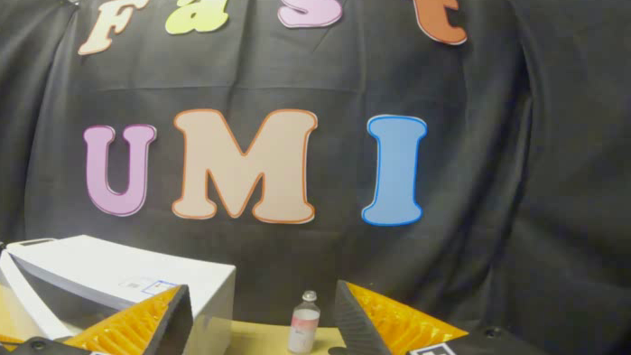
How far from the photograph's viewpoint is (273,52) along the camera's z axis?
69.0 cm

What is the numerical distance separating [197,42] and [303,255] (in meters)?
0.728

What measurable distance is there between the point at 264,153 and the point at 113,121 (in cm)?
49.3

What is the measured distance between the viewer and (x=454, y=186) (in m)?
0.685

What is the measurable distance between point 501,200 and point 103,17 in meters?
1.508

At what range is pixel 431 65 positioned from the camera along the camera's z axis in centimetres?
68.4

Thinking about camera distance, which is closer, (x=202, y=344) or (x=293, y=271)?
(x=202, y=344)

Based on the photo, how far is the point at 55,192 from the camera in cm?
68.6

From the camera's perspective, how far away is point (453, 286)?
0.701m

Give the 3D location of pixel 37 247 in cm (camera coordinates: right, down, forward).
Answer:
(-56.2, 17.9, 37.2)

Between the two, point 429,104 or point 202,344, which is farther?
point 429,104

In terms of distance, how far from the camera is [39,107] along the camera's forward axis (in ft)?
2.283

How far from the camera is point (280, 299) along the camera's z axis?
692 millimetres

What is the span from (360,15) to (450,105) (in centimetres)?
36.7

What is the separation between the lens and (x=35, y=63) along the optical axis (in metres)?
0.634

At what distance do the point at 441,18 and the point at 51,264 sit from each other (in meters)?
1.163

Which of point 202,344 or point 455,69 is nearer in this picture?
point 202,344

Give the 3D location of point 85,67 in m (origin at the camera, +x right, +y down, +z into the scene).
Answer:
(-0.784, -0.444, 0.699)

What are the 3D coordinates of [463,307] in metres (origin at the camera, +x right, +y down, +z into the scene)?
(0.467, 0.435, 0.704)

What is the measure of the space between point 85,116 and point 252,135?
59.0 centimetres

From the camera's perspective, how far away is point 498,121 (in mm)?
668
